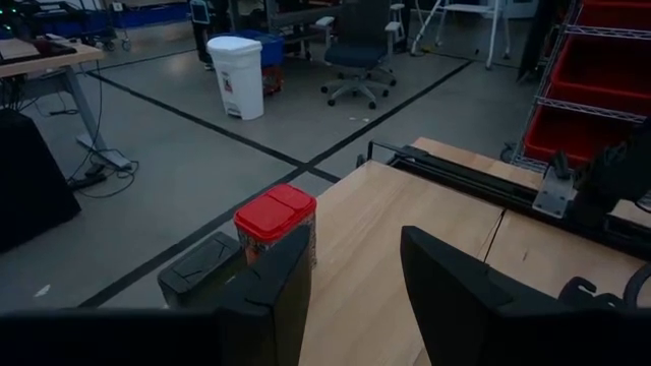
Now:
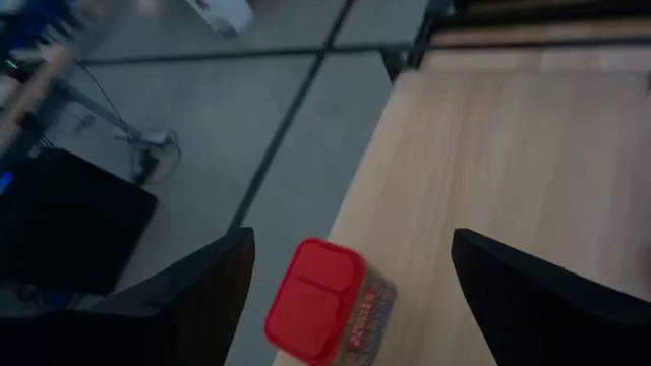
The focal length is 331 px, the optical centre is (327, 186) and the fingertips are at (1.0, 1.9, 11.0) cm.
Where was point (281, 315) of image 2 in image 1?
[251, 209]
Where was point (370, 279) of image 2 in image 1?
[313, 225]
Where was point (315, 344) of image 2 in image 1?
[270, 225]
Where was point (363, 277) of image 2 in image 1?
[312, 211]
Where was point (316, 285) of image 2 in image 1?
[281, 202]
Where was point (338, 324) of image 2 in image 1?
[289, 222]
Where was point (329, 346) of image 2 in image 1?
[278, 229]
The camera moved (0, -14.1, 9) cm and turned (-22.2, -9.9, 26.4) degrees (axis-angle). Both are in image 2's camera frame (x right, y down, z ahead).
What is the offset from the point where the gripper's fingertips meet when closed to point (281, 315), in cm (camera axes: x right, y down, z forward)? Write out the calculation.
In image 1: (251, 209)
Lens distortion: small
With the camera's turn undone = (251, 209) rotated by (22.2, 9.9, -26.4) degrees = (295, 102)
Shift in y = 102 - 315 = -213 px
Pixels from centre = 102 - 186 = -84 px
Depth = (focal length * move down - pixels from centre * move ahead) / shift = (331 * (-14.1) - (-84) * 9) / (-213) = (-4667.1 - (-756)) / (-213) = -3911.1 / (-213) = 18.4 cm
Right of the camera = (x - centre x) * depth / focal length = (281 - 327) * 18.4 / 331 = -2.6 cm
Down from the camera = (y - centre y) * depth / focal length = (315 - 186) * 18.4 / 331 = 7.2 cm
Offset = (right, down, depth) - fingertips = (-2.6, 7.2, 18.4) - (1.0, 1.9, 11.0) = (-3.6, 5.3, 7.4) cm
Between the fingers? no
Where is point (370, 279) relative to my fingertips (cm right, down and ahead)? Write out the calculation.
In image 1: (313, 225)
Lens distortion: small
With the camera's turn undone = (313, 225) rotated by (22.2, 9.9, -26.4) degrees = (359, 87)
Shift in y = 87 - 279 = -192 px
Pixels from centre = 87 - 186 = -99 px
Depth = (focal length * move down - pixels from centre * move ahead) / shift = (331 * (-14.1) - (-99) * 9) / (-192) = (-4667.1 - (-891)) / (-192) = -3776.1 / (-192) = 19.7 cm
Right of the camera = (x - centre x) * depth / focal length = (370 - 327) * 19.7 / 331 = 2.6 cm
Down from the camera = (y - centre y) * depth / focal length = (279 - 186) * 19.7 / 331 = 5.5 cm
Offset = (right, down, depth) - fingertips = (2.6, 5.5, 19.7) - (1.0, 1.9, 11.0) = (1.6, 3.6, 8.7) cm
Between the fingers? no
